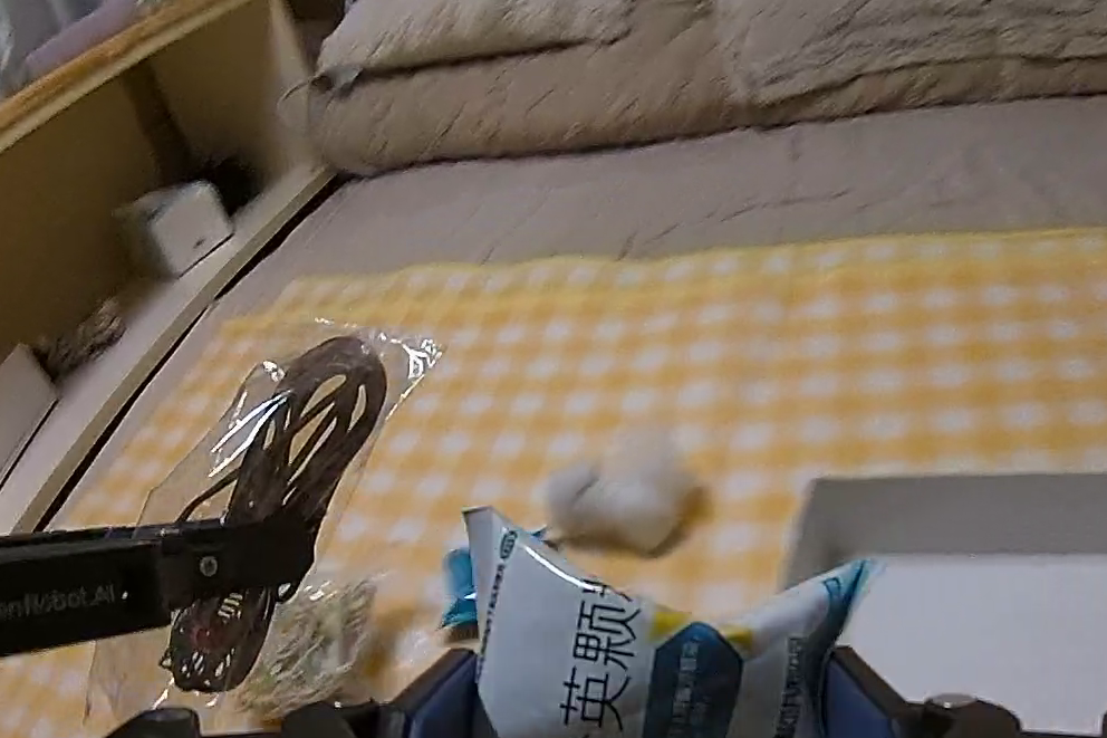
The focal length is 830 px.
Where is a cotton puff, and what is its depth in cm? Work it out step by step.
Location: (628, 501)
Endpoints: (602, 462), (644, 553)
Size in the image = √((644 - 602)² + (553 - 462)²) = 100 px
True size ≈ 5.1 cm
Distance from the camera = focal length · true size / size in the image = 830 · 5.1 / 100 = 42.3 cm
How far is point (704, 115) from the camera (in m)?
0.80
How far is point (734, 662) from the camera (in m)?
0.12
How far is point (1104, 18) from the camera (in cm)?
67.2
